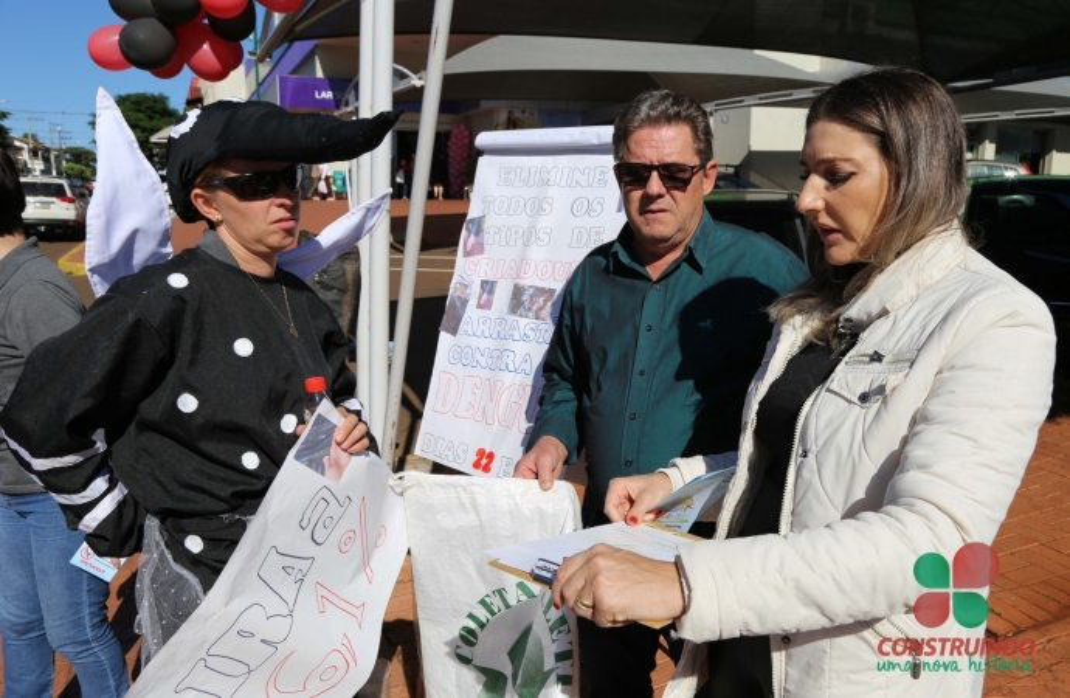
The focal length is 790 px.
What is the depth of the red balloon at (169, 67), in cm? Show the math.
Opposite edges: (153, 75), (182, 54)
Physical span ~ 19.0 cm
Apparent span = sqrt((182 - 153)**2 + (75 - 54)**2) = 36 px
Distance = focal length * physical span / apparent span = 790 * 19.0 / 36 = 416.9 cm
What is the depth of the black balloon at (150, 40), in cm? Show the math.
Opposite edges: (118, 44), (176, 44)
Physical span ~ 28.2 cm
Apparent span = 176 - 118 = 58 px
Distance = focal length * physical span / apparent span = 790 * 28.2 / 58 = 384.1 cm
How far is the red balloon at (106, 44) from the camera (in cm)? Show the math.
Opposite edges: (111, 24), (111, 70)
Physical span ~ 24.3 cm
Apparent span = 70 - 24 = 46 px
Distance = focal length * physical span / apparent span = 790 * 24.3 / 46 = 417.3 cm
